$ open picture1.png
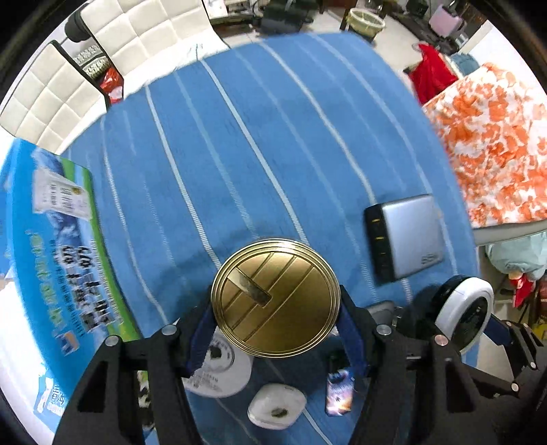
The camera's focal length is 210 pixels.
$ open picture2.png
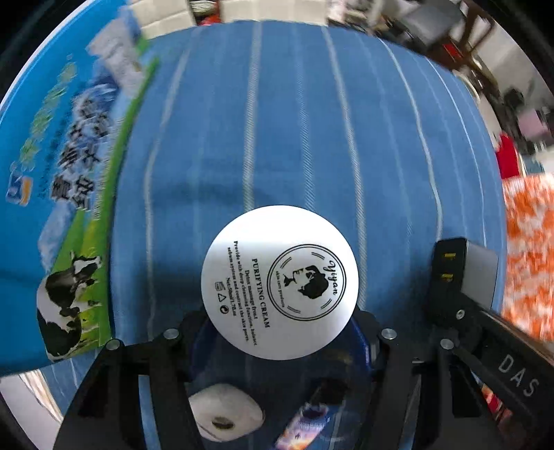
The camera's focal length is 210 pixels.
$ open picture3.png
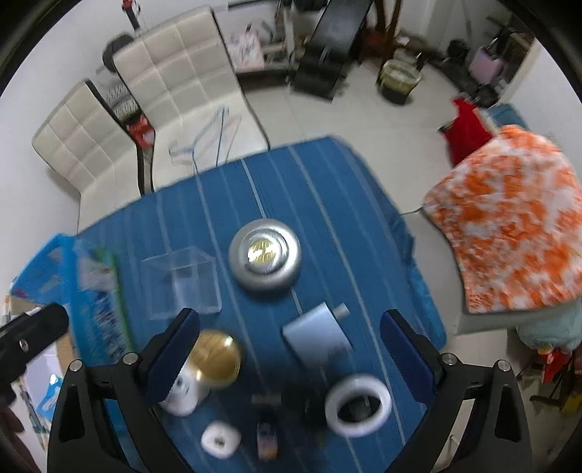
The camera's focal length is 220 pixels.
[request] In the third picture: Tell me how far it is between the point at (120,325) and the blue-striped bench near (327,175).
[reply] approx 34.5 cm
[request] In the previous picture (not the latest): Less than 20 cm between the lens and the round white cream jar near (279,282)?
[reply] Yes
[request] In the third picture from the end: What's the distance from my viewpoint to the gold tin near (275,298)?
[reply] I'd estimate 9.5 cm.
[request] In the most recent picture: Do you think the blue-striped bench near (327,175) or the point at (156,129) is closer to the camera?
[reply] The blue-striped bench near (327,175) is nearer.
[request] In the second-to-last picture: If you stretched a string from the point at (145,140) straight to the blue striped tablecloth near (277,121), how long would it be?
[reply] It comes to 10.4 cm.
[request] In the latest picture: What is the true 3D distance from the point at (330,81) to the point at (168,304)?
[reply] About 146.7 cm apart.
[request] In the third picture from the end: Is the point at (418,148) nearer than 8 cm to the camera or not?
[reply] No
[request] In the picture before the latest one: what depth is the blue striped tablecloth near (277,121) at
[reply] The camera is 13.3 cm from the blue striped tablecloth near (277,121).
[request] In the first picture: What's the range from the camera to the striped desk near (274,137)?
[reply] Roughly 15.9 cm.
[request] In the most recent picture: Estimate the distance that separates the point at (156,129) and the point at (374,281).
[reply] Around 98.1 cm.
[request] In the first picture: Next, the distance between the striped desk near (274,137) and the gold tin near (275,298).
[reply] Roughly 12.6 cm.
